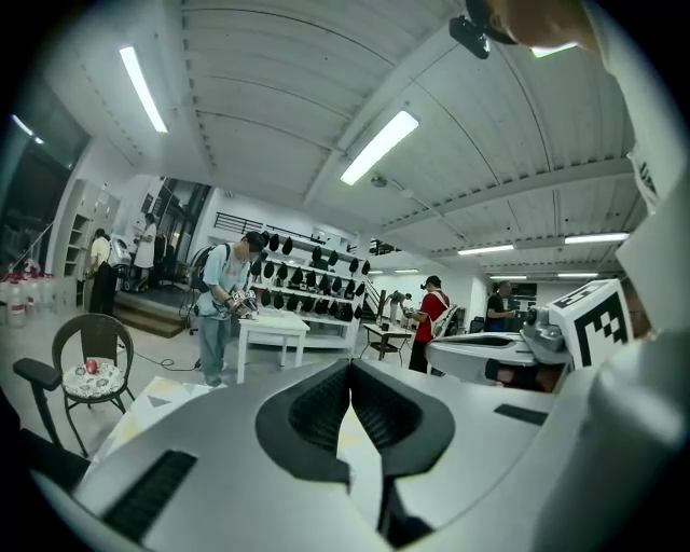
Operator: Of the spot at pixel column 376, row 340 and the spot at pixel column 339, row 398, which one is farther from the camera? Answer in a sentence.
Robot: When the spot at pixel column 339, row 398 and the spot at pixel column 376, row 340 are compared by camera distance, the farther is the spot at pixel column 376, row 340.
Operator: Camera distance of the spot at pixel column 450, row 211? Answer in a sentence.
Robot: The distance between the camera and the spot at pixel column 450, row 211 comes out to 7.5 feet.
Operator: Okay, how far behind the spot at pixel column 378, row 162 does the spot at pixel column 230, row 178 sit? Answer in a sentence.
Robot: With the spot at pixel column 378, row 162 set to zero depth, the spot at pixel column 230, row 178 sits at 1.7 feet.
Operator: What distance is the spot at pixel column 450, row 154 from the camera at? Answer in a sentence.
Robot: Measured from the camera, the spot at pixel column 450, row 154 is 4.7 feet away.
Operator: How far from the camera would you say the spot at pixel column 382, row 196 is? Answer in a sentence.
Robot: The picture puts the spot at pixel column 382, row 196 at a depth of 8.5 feet.
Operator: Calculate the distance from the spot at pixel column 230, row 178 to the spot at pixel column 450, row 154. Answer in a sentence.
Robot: The distance from the spot at pixel column 230, row 178 to the spot at pixel column 450, row 154 is 11.6 feet.
